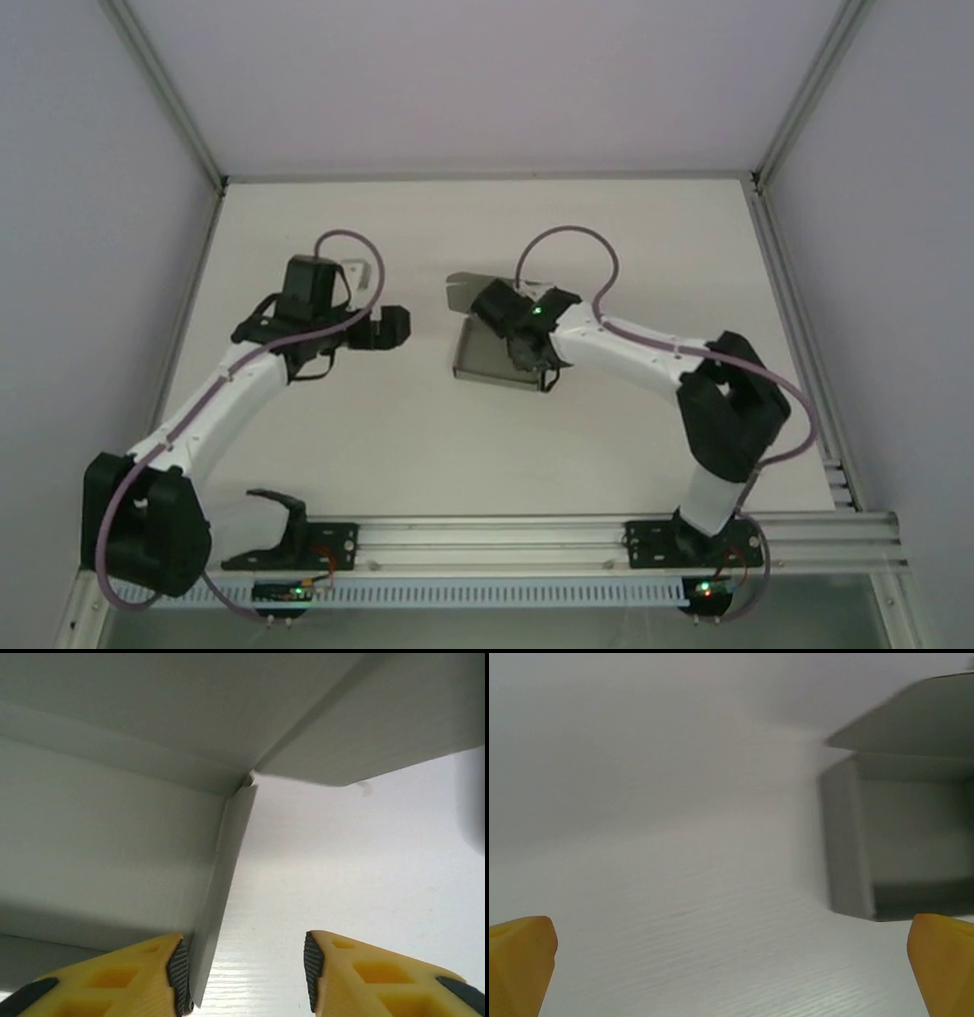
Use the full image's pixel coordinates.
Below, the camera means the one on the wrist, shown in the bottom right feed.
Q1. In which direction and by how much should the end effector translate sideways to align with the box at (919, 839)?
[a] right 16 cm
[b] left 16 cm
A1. a

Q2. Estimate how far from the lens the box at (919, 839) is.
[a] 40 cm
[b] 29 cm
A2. b

